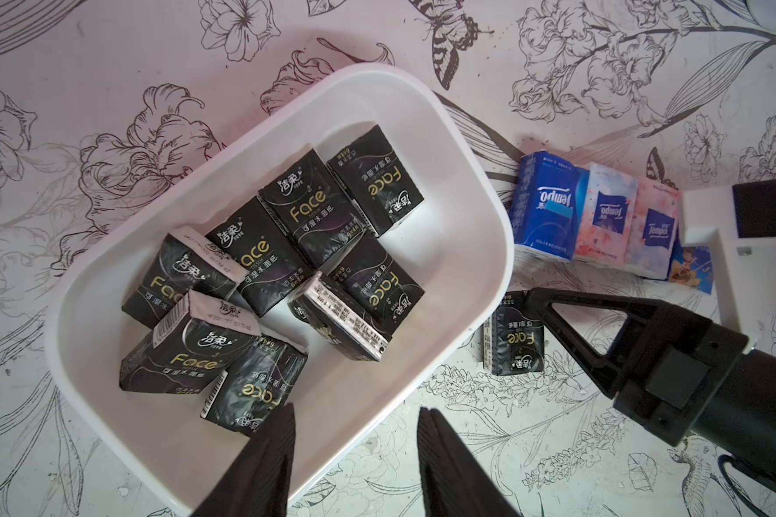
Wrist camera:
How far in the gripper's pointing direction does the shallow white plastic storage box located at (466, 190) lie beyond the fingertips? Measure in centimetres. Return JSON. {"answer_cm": 13.1}
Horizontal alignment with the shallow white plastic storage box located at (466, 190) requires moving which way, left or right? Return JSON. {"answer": "right"}
